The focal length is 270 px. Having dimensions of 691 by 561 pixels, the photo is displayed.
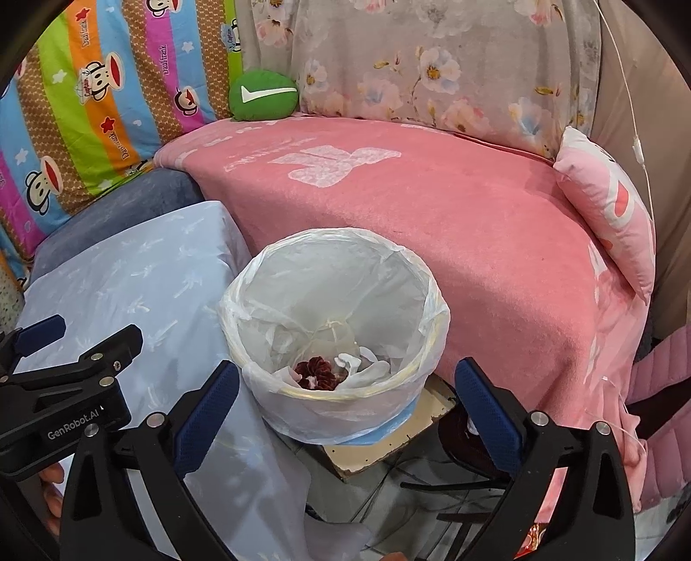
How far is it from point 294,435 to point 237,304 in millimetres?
161

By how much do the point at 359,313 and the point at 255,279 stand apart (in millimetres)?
193

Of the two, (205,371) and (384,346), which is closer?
(205,371)

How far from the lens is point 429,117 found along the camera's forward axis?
2.573 ft

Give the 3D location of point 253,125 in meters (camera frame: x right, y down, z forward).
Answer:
(-0.384, -0.678, 0.900)

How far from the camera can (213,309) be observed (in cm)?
29.2

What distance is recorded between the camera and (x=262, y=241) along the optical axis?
0.570 m

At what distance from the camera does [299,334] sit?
451mm

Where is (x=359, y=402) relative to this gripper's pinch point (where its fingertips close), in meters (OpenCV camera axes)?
(0.010, 0.059, 0.085)

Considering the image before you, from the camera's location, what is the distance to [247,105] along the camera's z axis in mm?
989

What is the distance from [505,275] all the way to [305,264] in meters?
0.276

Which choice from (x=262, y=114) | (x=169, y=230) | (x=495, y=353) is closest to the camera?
(x=495, y=353)

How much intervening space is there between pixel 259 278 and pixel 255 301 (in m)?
0.030

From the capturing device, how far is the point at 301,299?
0.429 m

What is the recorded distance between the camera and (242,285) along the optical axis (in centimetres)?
30.4

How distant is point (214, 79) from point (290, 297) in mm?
1222

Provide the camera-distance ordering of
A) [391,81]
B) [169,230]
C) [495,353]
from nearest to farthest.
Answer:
[495,353] < [169,230] < [391,81]

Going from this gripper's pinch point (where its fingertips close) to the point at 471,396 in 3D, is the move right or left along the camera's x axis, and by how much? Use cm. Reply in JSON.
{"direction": "right", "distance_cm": 4.8}

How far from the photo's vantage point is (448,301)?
32.9 cm

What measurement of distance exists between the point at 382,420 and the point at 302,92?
132.4 centimetres

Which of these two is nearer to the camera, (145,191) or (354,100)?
(145,191)

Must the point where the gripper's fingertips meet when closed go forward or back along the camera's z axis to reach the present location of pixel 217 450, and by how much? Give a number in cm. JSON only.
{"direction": "forward", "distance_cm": 5.0}

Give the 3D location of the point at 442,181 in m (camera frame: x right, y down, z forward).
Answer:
(0.180, -0.207, 0.458)

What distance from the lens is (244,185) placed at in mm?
501

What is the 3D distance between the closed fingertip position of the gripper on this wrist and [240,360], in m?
0.144

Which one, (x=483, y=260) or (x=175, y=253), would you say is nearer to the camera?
(x=483, y=260)

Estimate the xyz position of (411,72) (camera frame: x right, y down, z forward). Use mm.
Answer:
(223, -755, 678)
